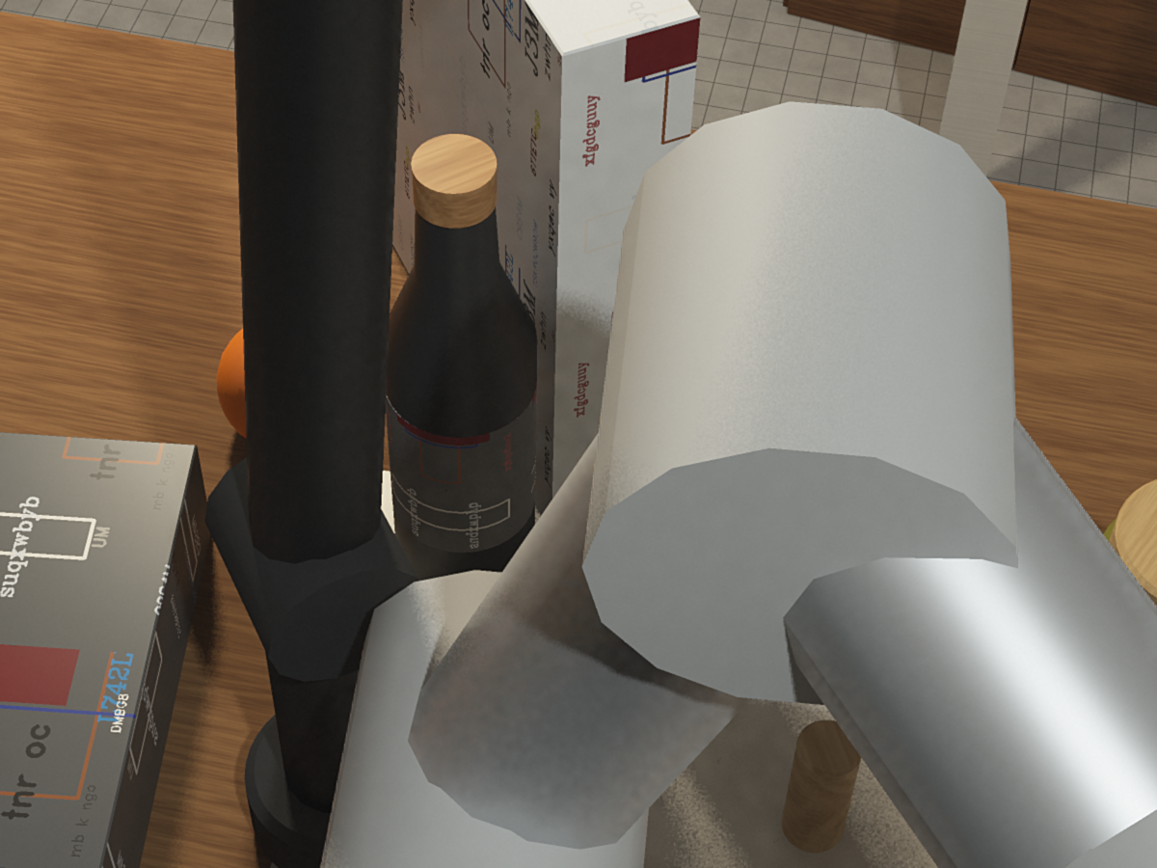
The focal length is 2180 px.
What depth does the camera see the bottle @ 460,376 at? A rough figure will do. Spell it out.
Eighty-one centimetres
More than 170 centimetres between the camera and the cylinder @ 820,787? Reply YES or NO.
NO
I wonder if the spot at pixel 124,330 is further away from the camera than the spot at pixel 390,86. Reply YES or NO.
YES
